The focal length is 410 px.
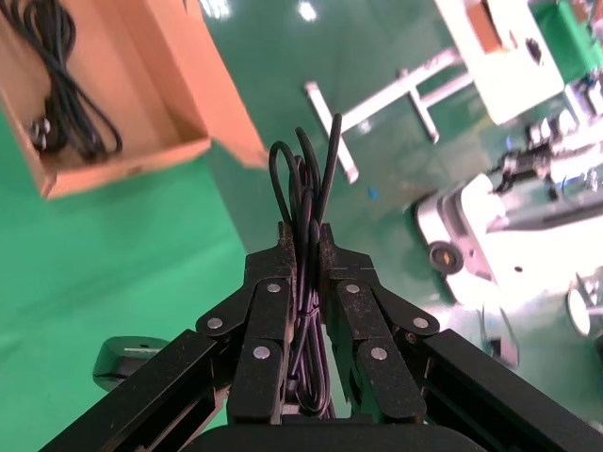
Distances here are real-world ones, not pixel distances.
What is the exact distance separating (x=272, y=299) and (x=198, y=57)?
18.55 inches

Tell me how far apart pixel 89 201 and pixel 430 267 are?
83.31 inches

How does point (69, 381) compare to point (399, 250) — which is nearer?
point (69, 381)

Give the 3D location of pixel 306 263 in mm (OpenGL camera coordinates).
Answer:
(2, -14, -152)

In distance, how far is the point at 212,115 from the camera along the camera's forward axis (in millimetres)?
493

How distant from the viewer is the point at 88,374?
35.4 cm

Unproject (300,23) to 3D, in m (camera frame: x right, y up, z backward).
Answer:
(-0.009, 1.015, -2.060)

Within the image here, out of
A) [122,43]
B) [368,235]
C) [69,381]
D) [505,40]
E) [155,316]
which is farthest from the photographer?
[368,235]

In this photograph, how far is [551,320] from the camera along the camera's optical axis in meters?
3.27

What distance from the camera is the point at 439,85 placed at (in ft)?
9.74

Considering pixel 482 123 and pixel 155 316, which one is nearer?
pixel 155 316

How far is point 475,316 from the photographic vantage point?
2.45 meters

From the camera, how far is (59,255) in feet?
1.20

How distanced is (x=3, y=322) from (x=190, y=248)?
195 mm

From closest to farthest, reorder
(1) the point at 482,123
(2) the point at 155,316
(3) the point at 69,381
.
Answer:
(3) the point at 69,381, (2) the point at 155,316, (1) the point at 482,123

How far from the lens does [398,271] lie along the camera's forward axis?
2.07 metres

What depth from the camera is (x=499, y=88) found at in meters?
1.33

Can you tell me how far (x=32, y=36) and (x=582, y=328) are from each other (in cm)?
436.1

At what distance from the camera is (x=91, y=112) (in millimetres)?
425

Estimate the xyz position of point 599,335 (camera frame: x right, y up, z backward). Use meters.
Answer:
(2.674, -0.989, -3.818)

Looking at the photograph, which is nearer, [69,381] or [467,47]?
[69,381]

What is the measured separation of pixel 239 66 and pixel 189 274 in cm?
140.6

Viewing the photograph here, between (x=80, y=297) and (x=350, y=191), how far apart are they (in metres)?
1.68
